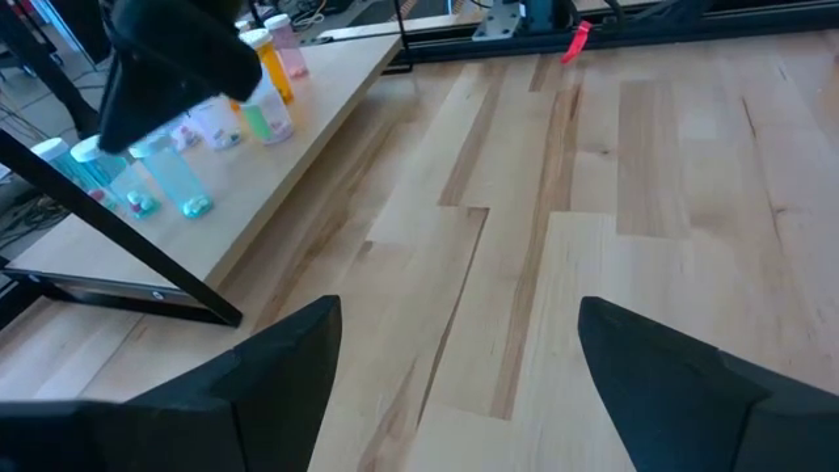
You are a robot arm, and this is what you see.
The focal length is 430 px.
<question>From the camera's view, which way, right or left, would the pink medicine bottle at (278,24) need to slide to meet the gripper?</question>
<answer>Right</answer>
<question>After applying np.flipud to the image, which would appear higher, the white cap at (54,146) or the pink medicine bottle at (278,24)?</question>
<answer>The white cap</answer>
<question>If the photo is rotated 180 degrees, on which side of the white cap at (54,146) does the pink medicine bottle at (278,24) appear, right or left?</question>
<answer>Left</answer>
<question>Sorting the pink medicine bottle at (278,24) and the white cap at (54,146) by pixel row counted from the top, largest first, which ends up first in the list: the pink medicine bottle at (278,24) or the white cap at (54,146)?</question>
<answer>The white cap</answer>
